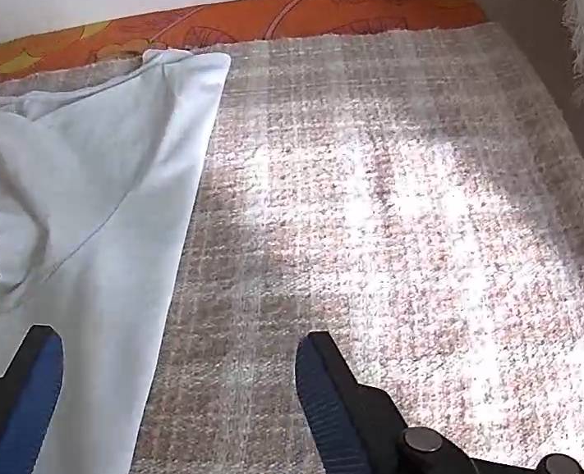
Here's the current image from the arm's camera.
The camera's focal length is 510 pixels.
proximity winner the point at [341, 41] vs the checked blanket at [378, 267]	the checked blanket at [378, 267]
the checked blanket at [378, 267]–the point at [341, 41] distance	18 centimeters
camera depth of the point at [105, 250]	21 centimeters
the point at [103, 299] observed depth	20 centimeters
